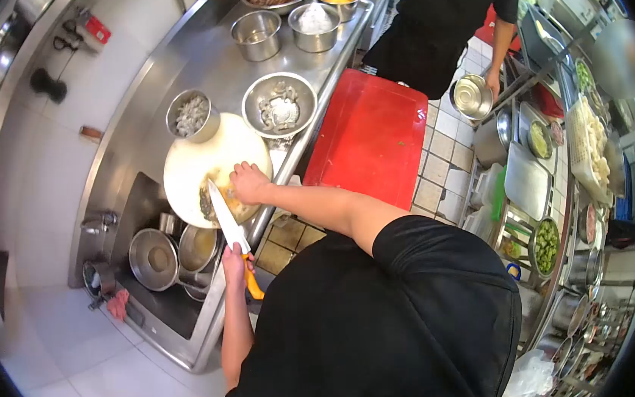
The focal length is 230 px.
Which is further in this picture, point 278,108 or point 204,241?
point 204,241

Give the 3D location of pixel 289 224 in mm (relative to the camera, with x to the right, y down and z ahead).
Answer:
(-176, 166, 1487)

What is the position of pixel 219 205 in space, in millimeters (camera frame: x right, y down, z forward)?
(-278, 23, 626)

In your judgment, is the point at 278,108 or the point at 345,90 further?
the point at 345,90

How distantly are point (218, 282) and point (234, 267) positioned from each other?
268 mm

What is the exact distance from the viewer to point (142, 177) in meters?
0.831

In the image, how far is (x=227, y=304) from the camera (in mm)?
494

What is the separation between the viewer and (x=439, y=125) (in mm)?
1554

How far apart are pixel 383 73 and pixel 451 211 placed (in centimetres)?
104.1

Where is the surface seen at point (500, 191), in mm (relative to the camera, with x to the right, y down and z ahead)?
(1088, -14, 1073)

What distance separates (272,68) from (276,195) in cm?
64.5

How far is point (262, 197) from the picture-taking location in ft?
1.747

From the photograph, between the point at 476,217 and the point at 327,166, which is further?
the point at 476,217

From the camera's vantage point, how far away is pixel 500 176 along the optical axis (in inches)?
43.37

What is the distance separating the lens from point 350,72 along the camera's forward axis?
1064mm

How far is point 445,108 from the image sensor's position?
1548 mm

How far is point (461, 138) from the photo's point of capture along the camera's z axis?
4.996 ft

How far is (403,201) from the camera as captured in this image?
968 millimetres

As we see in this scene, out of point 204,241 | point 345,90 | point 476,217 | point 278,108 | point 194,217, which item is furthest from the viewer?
point 476,217

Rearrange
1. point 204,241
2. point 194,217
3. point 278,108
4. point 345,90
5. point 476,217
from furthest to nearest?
point 476,217 → point 345,90 → point 204,241 → point 278,108 → point 194,217

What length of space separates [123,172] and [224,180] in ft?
1.767

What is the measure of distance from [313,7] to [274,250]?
1.394m

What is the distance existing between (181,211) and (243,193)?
0.257 meters
